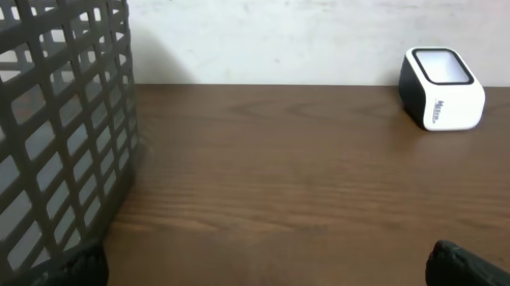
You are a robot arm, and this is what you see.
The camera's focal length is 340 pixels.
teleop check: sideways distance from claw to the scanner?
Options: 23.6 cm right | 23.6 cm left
23.6 cm right
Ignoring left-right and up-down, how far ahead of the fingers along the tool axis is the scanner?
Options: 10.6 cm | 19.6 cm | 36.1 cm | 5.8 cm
36.1 cm
